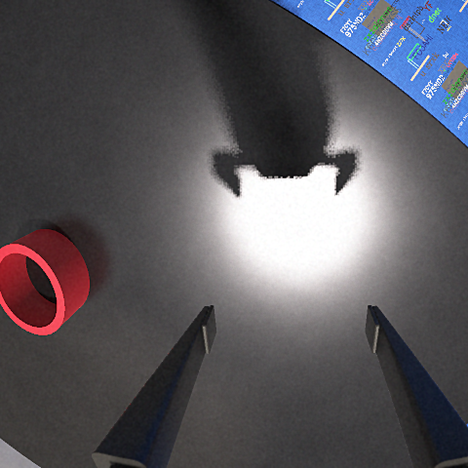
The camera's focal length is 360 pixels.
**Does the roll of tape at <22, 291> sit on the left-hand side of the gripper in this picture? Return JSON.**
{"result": true}

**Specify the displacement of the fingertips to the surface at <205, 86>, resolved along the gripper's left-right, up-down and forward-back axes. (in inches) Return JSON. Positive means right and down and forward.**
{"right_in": -2.7, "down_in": -4.6, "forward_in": 5.8}

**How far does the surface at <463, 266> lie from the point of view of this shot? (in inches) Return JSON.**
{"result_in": 11.9}

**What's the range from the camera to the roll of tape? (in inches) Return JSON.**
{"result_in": 12.1}

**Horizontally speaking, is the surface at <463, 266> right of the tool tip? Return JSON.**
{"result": true}

